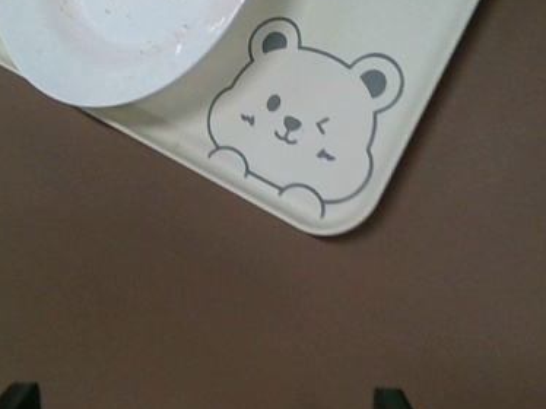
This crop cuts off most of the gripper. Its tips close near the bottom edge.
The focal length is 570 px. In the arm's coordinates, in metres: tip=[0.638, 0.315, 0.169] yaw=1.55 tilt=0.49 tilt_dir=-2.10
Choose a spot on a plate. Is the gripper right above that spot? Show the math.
Plate: at (104, 25)
Going straight down, the gripper lands at: (358, 330)
Offset right in the image ≈ -0.175 m
Offset up in the image ≈ 0.210 m
Image right, in the arm's axes = (cos(yaw), sin(yaw)) = (cos(1.55), sin(1.55)) = (0.021, 1.000)
Image up, in the arm's axes = (-sin(yaw), cos(yaw)) = (-1.000, 0.021)
Move = offset right × image right + offset up × image up = -0.175 × (0.021, 1.000) + 0.210 × (-1.000, 0.021) = (-0.214, -0.171) m
Goal = tip + move = (0.638, 0.315) + (-0.214, -0.171) = (0.424, 0.144) m
Length of the move = √((-0.214)² + (-0.171)²) = 0.274 m
Lined up (within 0.02 m)? 0.274 ≥ 0.02, so no
